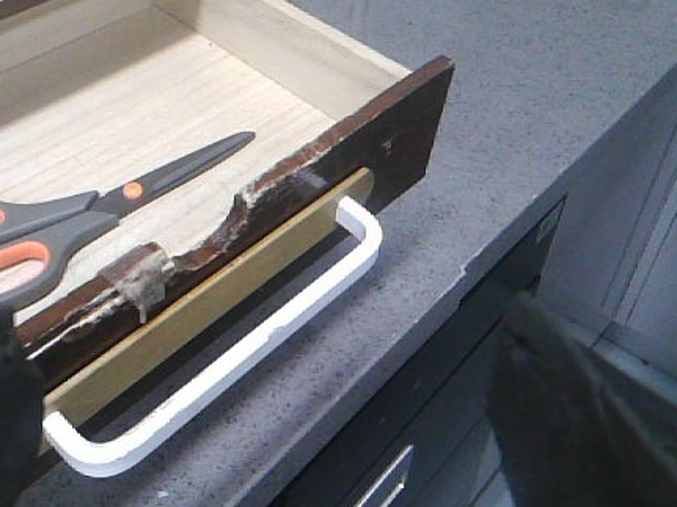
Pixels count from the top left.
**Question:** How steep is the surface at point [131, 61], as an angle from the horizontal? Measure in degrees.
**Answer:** ~5°

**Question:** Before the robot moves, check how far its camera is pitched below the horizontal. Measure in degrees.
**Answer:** ~48°

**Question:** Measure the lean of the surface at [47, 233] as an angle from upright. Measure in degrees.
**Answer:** ~84°

